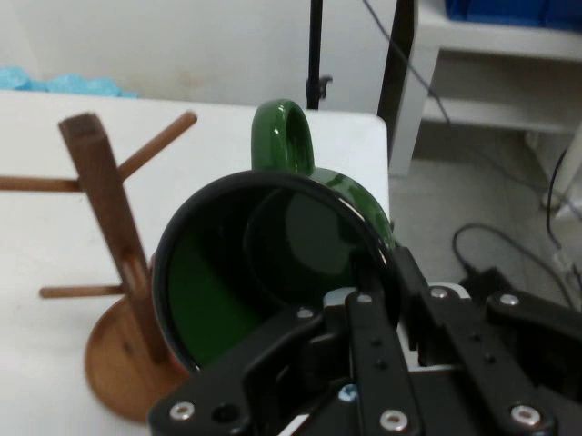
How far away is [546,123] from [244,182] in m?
1.241

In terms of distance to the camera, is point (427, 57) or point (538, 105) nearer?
point (427, 57)

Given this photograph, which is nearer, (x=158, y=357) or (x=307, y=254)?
(x=307, y=254)

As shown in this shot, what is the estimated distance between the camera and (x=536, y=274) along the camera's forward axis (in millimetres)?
1249

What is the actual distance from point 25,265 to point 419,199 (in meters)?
0.993

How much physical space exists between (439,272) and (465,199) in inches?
9.60

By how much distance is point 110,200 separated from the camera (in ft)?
1.108

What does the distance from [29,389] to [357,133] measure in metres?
0.497

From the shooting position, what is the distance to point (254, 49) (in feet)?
3.860

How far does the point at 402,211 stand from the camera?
1.359 metres

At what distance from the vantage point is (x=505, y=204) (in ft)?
4.517

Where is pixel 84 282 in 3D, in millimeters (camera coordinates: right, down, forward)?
(-225, 72, 601)

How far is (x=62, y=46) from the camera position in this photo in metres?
1.207

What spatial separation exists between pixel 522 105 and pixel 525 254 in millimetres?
348

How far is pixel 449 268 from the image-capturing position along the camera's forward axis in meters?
1.254

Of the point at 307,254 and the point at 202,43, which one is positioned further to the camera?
the point at 202,43

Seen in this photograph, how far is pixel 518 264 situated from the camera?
126.5 centimetres

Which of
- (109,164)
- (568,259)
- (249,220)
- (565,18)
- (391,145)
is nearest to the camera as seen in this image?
(249,220)

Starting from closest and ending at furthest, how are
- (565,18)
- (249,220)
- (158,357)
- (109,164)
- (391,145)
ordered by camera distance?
1. (249,220)
2. (109,164)
3. (158,357)
4. (565,18)
5. (391,145)

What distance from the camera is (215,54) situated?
119.2cm

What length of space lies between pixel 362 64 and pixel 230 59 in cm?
28.6

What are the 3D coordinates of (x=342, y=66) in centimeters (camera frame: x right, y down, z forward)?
(11.0, -32.6, 119.3)

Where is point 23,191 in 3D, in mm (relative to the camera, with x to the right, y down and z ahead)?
(-149, -14, 308)
